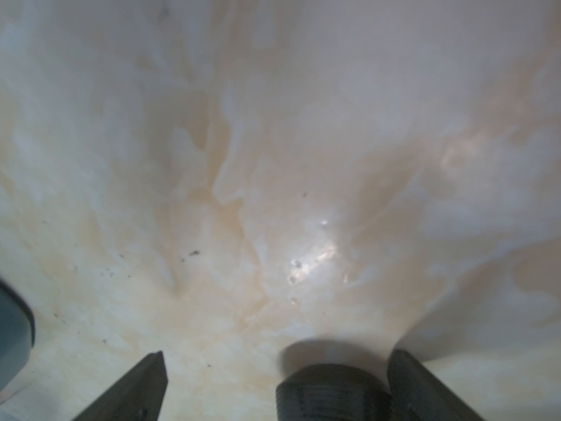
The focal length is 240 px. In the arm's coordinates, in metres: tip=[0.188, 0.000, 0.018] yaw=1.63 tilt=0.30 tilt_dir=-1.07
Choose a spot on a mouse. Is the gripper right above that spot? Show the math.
Mouse: pixel (333, 389)
Going straight down, the gripper lands at: (286, 334)
Gap right in the image ≈ 0.022 m
Gap up in the image ≈ -0.011 m
Image right, in the arm's axes = (cos(yaw), sin(yaw)) = (cos(1.63), sin(1.63)) = (-0.059, 0.998)
Image up, in the arm's axes = (-sin(yaw), cos(yaw)) = (-0.998, -0.059)
Move = gap right × image right + gap up × image up = 0.022 × (-0.059, 0.998) + (-0.011) × (-0.998, -0.059) = (0.010, 0.023) m
Goal = tip + move = (0.188, 0.000) + (0.010, 0.023) = (0.198, 0.023) m
Length of the move = √(0.010² + 0.023²) = 0.025 m
Lined up (within 0.02 m)? 0.025 ≥ 0.02, so no
